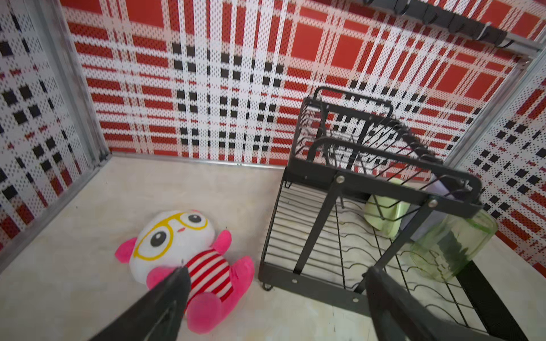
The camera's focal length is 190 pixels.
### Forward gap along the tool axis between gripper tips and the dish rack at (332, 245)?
Approximately 239 millimetres.

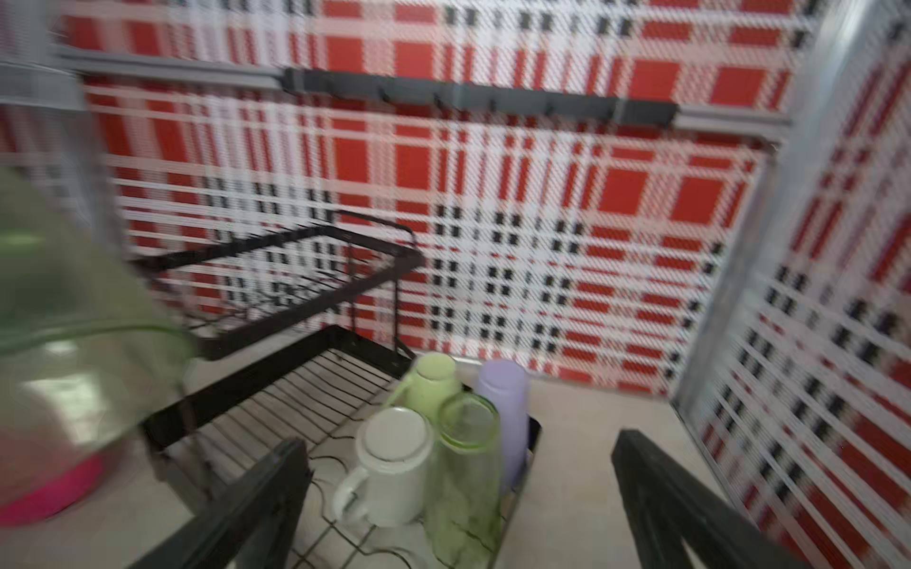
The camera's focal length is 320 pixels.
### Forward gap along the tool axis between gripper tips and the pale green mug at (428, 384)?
Approximately 238 millimetres.

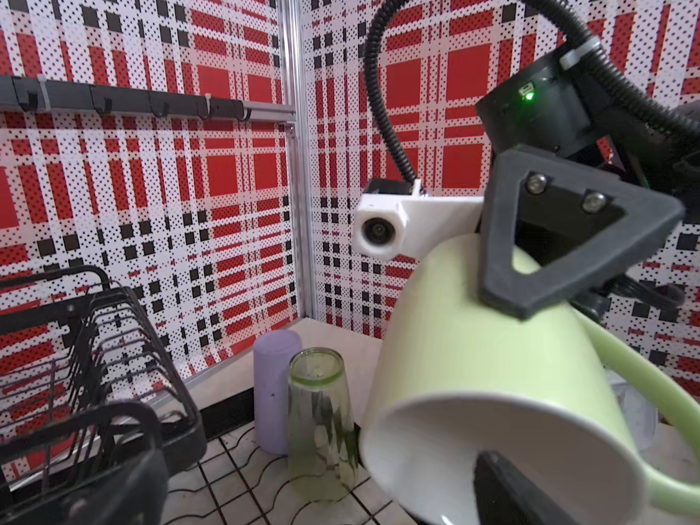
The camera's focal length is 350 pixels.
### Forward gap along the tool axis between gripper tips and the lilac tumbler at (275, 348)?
Approximately 284 millimetres.

